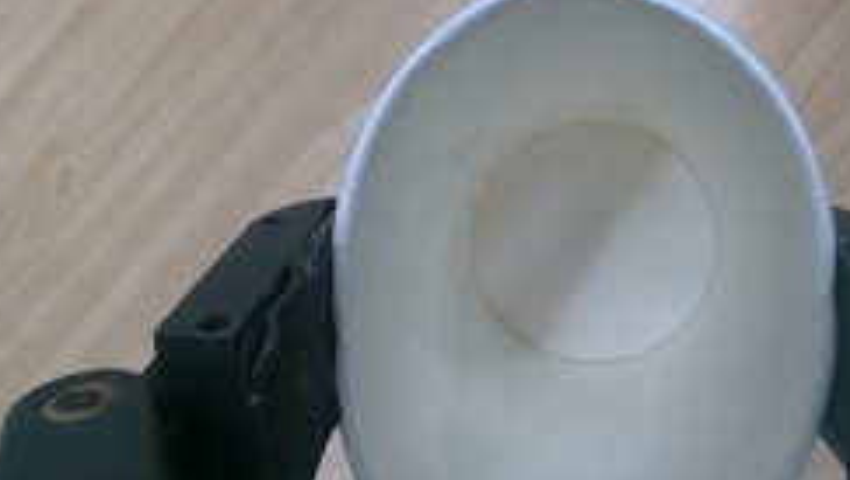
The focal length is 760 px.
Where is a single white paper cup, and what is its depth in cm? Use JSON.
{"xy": [582, 320], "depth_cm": 12.8}
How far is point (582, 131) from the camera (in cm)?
11.9
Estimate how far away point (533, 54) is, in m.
0.10
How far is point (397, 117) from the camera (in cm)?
9.7
